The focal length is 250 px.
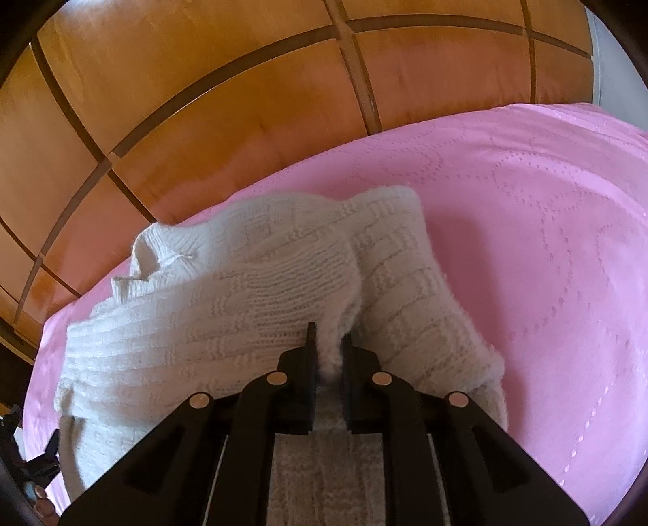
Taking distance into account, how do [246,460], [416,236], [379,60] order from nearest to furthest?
[246,460] < [416,236] < [379,60]

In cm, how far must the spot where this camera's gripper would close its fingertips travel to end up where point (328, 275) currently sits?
3.2

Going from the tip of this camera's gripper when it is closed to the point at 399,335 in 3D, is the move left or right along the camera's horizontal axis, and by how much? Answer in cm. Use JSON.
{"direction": "right", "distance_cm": 3.0}

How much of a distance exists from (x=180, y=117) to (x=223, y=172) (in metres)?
0.102

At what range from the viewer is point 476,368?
76mm

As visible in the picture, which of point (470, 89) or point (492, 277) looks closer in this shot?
point (492, 277)

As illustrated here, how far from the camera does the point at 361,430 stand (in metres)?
0.064

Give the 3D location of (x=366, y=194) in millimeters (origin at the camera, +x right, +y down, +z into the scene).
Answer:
(27, -46, 153)

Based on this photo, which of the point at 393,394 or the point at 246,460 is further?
the point at 393,394

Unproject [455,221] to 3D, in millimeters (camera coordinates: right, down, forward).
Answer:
(100, -35, 169)

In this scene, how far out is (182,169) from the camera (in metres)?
0.285

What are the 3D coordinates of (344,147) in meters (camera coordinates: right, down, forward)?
(0.026, -0.152, 0.291)

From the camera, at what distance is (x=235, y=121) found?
26.2cm

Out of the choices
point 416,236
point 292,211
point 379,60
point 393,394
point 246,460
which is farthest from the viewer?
point 379,60

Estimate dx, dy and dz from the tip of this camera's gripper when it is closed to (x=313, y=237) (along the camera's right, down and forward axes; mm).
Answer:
(-8, -54, 22)

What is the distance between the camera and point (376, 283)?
11.8 centimetres

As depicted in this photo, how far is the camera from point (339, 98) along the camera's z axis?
26.6cm

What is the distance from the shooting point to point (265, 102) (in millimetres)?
253

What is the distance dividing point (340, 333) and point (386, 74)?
0.322 metres

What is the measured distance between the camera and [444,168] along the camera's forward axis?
20.9 centimetres

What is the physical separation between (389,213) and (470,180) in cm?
11.7

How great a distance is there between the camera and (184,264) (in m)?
0.205

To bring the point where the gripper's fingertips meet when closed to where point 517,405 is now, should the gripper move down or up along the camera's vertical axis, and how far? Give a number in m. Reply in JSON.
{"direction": "down", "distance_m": 0.036}

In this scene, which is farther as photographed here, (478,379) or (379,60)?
(379,60)

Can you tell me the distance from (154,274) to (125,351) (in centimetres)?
9.0

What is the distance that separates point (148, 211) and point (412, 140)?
38.7 cm

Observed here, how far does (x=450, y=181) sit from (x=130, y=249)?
482 millimetres
